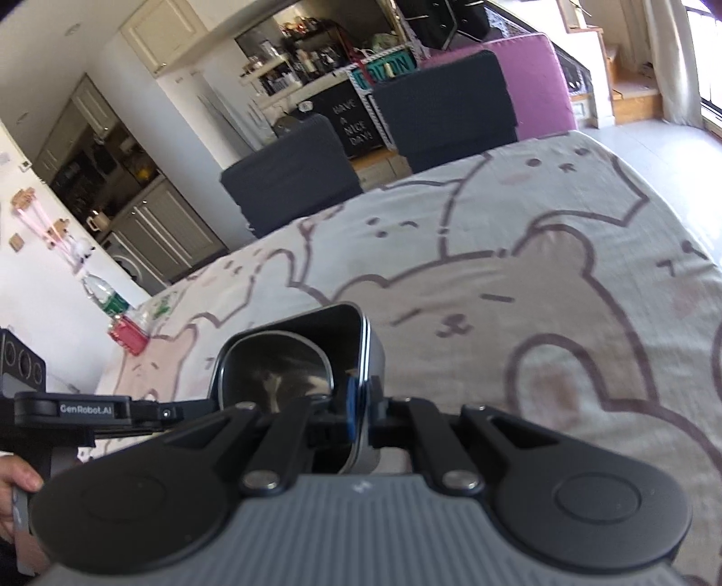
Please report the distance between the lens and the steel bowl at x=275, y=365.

Somewhere near 20.5 cm.

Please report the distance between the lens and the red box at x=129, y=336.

Somewhere near 61.6 cm.

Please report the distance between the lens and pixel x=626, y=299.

Somewhere near 24.5 cm.

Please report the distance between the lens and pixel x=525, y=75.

Somewhere near 125.5 cm.

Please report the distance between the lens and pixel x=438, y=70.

Somewhere near 71.7 cm.

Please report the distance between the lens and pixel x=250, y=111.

Somewhere near 210.6 cm.

